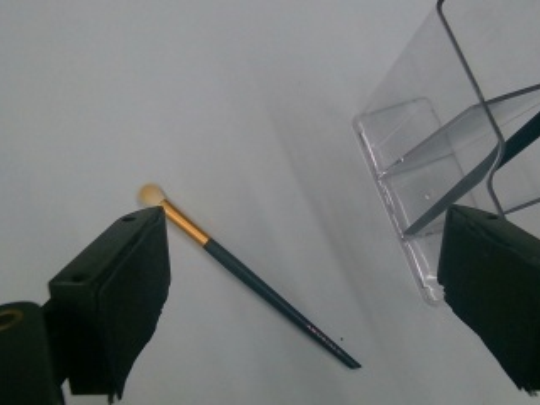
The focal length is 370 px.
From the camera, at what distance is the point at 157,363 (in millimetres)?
193

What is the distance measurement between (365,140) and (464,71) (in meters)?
0.10

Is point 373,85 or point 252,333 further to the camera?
point 373,85

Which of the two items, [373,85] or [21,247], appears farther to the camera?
[373,85]

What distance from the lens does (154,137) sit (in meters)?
0.22

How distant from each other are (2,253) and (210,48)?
16.9 cm

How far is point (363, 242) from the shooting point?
0.715ft

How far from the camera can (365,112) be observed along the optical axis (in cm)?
21.7

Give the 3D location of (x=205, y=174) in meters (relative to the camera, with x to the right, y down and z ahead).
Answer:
(-0.038, -0.016, 0.217)

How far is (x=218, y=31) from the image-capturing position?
23.7 centimetres

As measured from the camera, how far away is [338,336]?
0.20 metres

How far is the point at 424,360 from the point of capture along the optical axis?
0.21 meters

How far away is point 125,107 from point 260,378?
0.17m

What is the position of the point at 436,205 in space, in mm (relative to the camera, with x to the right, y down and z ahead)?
(80, 1, 176)

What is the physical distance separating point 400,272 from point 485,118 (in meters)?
0.11

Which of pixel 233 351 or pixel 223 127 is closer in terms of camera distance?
pixel 233 351

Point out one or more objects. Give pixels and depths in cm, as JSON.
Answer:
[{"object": "slim dark gold-banded makeup brush", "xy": [253, 274], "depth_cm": 20.4}]

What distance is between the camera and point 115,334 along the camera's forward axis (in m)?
0.07
